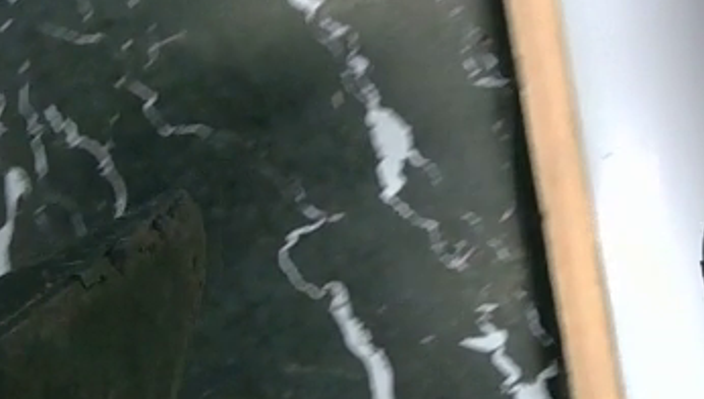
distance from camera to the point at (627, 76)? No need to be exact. 27 cm
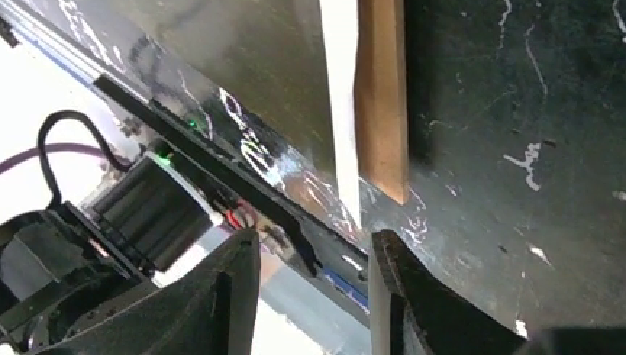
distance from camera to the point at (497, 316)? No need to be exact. 20 cm
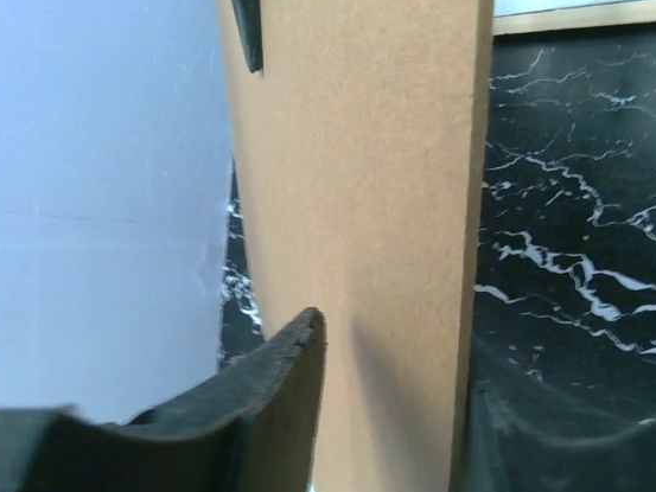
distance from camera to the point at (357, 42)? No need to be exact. 12 cm
